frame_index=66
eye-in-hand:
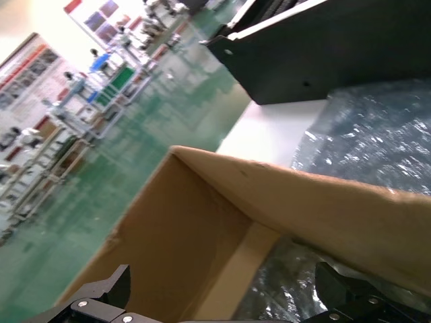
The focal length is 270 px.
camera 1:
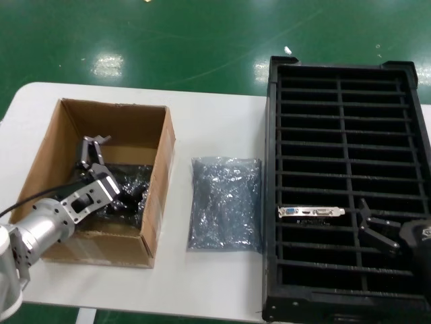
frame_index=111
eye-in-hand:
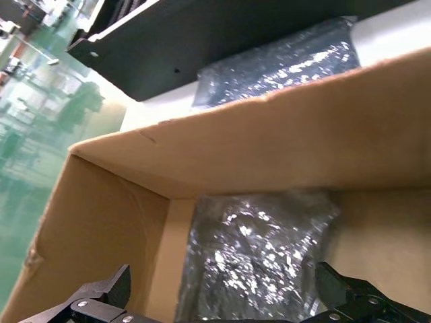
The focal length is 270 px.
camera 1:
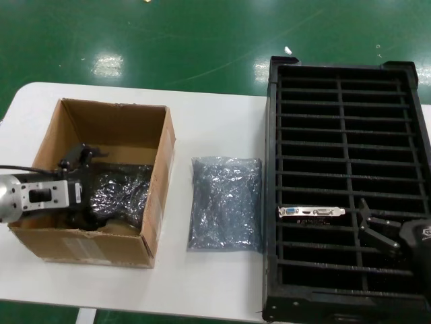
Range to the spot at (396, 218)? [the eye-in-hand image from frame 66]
11.2 centimeters.
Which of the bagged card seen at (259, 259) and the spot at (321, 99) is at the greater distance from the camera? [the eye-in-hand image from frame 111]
The bagged card seen at (259, 259).
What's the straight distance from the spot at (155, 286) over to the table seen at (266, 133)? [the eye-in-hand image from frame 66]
31.0 centimeters.
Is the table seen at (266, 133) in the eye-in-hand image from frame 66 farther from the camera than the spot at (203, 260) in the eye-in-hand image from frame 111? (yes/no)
Yes.
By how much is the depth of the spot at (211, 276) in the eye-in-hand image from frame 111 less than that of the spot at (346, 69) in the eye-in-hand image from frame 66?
7.0 centimeters.
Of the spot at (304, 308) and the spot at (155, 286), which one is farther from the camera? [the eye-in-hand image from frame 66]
The spot at (155, 286).
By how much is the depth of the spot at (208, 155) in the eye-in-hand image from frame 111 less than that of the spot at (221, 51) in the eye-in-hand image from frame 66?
24.6 centimeters.
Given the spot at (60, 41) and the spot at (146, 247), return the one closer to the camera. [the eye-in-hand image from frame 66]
The spot at (146, 247).
